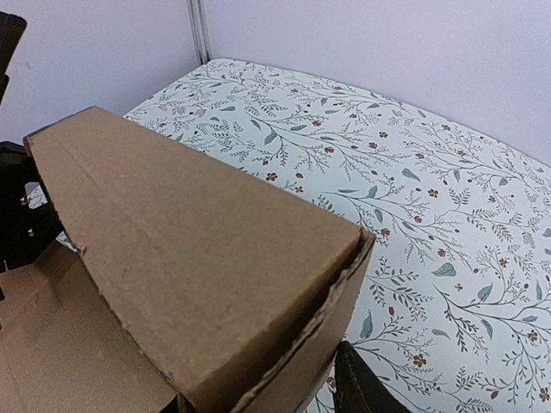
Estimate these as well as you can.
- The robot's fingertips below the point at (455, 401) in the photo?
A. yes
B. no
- B. no
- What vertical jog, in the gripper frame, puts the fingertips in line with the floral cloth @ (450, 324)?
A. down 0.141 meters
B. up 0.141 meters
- A. down 0.141 meters
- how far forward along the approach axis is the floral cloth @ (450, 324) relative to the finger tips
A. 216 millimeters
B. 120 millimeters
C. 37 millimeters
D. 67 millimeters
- B. 120 millimeters
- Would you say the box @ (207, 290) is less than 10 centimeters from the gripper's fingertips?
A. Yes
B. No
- A. Yes
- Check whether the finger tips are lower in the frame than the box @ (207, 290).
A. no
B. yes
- B. yes
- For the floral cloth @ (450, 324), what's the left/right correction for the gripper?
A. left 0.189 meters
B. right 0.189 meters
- B. right 0.189 meters
